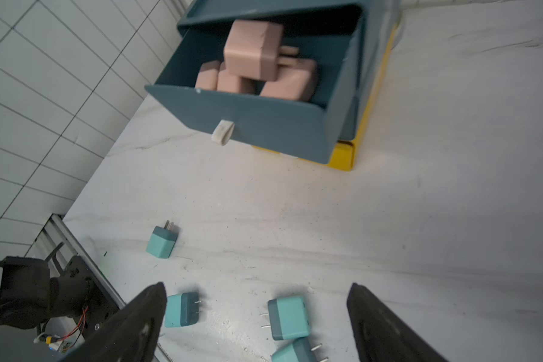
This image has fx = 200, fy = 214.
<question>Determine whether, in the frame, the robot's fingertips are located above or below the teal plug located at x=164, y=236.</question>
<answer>below</answer>
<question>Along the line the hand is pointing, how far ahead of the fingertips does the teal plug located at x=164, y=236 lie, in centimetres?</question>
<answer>approximately 22.2 cm</answer>
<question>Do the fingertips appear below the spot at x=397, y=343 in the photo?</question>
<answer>no</answer>
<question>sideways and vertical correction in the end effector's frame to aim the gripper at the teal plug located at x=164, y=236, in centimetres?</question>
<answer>left by 16.9 cm, down by 16.0 cm</answer>
